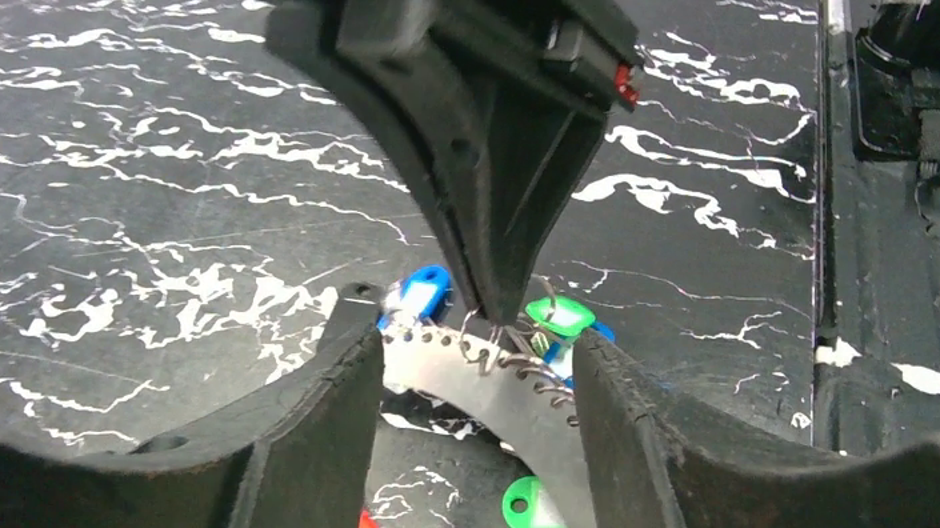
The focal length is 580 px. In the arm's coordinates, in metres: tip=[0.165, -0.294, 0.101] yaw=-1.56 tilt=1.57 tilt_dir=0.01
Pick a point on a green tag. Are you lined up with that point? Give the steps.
Green tag: pixel (532, 518)
Spot straight below the gripper: (493, 464)
Offset right in the image: about 0.014 m
Offset up in the image: about -0.021 m
Image right, in the arm's axes = (cos(yaw), sin(yaw)) = (cos(-1.56), sin(-1.56)) = (0.011, -1.000)
Image up, in the arm's axes = (-sin(yaw), cos(yaw)) = (1.000, 0.011)
Move = offset right * image right + offset up * image up = 0.014 * (0.011, -1.000) + (-0.021) * (1.000, 0.011) = (-0.021, -0.014) m
Target = tip + move = (0.165, -0.294) + (-0.021, -0.014) = (0.144, -0.308) m
Distance to move = sqrt((-0.021)^2 + (-0.014)^2) = 0.025 m
Lined up (within 0.02 m)? 0.025 >= 0.02, so no
